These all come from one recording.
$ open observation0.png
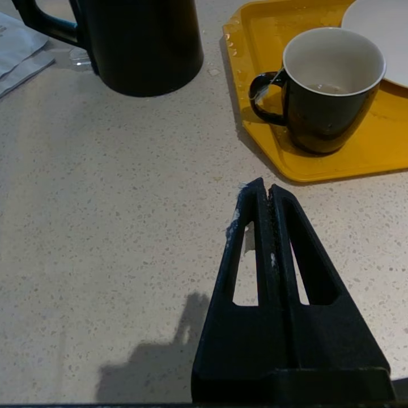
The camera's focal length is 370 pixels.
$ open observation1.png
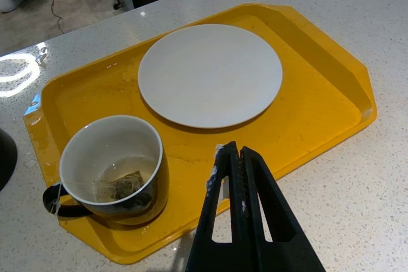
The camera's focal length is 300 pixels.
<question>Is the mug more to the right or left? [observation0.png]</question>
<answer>right</answer>
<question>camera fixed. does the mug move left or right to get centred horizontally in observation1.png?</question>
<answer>right</answer>
